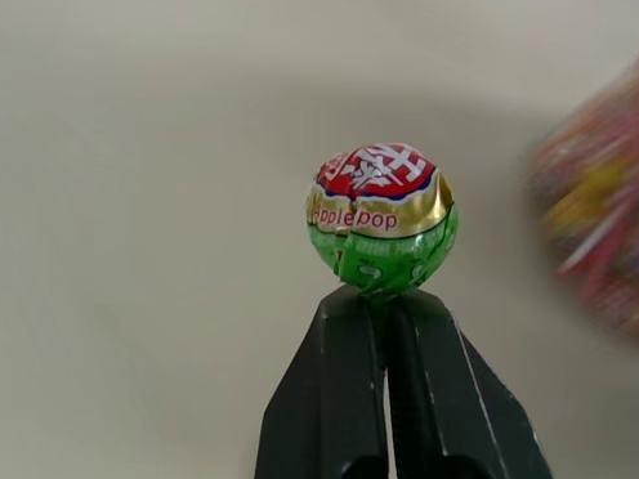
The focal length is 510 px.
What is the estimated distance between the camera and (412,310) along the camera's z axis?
0.267 feet

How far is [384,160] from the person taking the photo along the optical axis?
87 millimetres

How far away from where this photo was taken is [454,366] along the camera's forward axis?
69mm

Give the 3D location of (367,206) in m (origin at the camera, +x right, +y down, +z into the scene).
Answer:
(0.008, -0.005, 0.082)

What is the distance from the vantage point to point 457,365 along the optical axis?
0.069 m

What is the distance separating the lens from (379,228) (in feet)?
0.268

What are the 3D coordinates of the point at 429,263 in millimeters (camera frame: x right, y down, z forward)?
(18, 4, 84)

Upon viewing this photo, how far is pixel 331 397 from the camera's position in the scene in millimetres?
64

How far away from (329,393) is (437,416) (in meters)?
0.014

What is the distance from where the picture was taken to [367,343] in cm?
7.4

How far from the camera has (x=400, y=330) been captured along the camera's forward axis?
79 mm

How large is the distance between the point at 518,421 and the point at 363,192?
0.041 metres

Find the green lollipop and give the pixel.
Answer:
[380, 219]
